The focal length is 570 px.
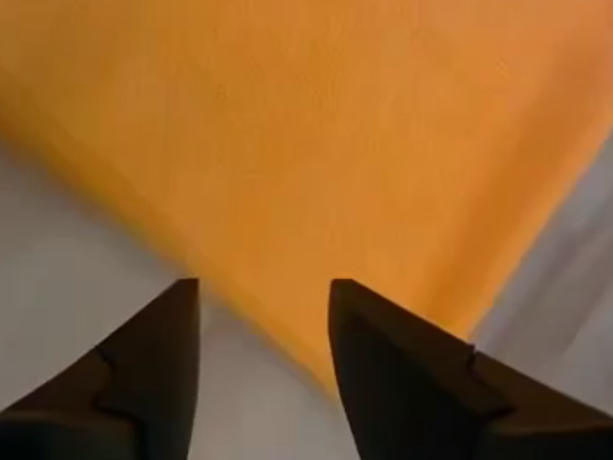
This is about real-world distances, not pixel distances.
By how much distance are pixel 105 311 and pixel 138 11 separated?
0.231ft

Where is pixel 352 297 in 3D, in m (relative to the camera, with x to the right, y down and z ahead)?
(0.007, 0.011, 0.097)

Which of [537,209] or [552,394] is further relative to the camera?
[537,209]

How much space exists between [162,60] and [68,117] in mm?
25

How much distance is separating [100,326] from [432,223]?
113 mm

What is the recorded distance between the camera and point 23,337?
0.398 ft

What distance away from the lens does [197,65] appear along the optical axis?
0.417 feet

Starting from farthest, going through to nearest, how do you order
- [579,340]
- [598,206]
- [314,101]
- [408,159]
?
[579,340]
[598,206]
[408,159]
[314,101]

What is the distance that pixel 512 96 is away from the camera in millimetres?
200

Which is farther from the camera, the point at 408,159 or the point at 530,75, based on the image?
the point at 530,75

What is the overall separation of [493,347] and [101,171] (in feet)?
0.63

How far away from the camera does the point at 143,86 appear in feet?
0.39

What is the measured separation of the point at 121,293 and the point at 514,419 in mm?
99

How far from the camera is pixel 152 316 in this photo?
8.2 centimetres

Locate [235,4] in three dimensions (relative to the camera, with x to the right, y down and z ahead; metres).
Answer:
(-0.017, -0.053, 0.129)

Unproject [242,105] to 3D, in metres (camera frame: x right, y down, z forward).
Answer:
(-0.016, -0.031, 0.138)

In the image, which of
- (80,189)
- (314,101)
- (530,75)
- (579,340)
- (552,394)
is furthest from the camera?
(579,340)

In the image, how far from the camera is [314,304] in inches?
6.82

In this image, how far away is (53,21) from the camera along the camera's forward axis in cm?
10.4

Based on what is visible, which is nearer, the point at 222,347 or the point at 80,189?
the point at 80,189

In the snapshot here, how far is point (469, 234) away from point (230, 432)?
10.3 cm

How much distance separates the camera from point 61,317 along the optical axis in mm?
126

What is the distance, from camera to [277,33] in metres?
0.14
